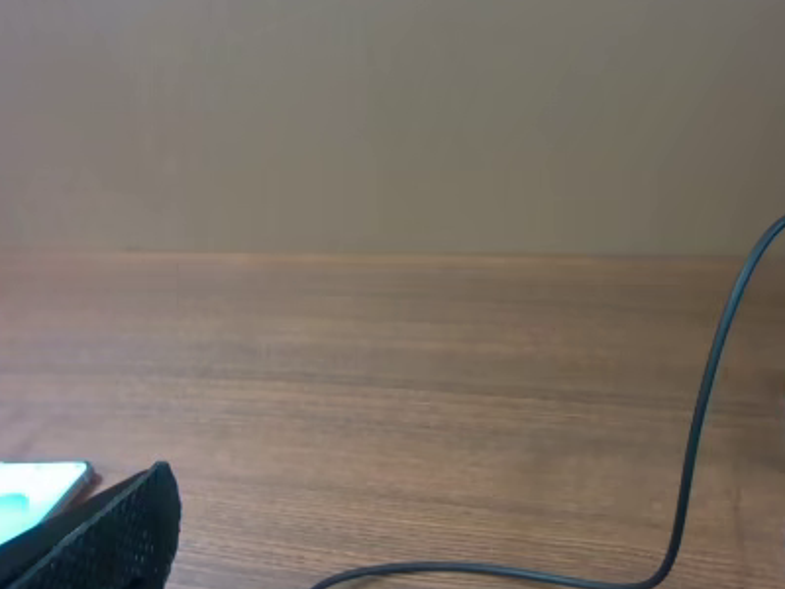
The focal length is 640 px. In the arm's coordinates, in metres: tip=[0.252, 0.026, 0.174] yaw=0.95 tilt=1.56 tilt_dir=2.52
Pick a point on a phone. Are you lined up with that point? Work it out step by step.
Phone: at (18, 491)
Going straight down, the gripper lands: below the picture
Error right in the picture ≈ -0.281 m
Error up in the picture ≈ 0.204 m
Picture right, in the arm's axes = (cos(yaw), sin(yaw)) = (cos(0.95), sin(0.95)) = (0.582, 0.813)
Picture up, in the arm's axes = (-sin(yaw), cos(yaw)) = (-0.813, 0.582)
Move = error right · picture right + error up · picture up = -0.281 · (0.582, 0.813) + 0.204 · (-0.813, 0.582) = (-0.329, -0.110) m
Target = tip + move = (0.252, 0.026) + (-0.329, -0.110) = (-0.077, -0.084) m
Length of the move = √((-0.329)² + (-0.110)²) = 0.347 m
Lined up (within 0.02 m)? 0.347 ≥ 0.02, so no
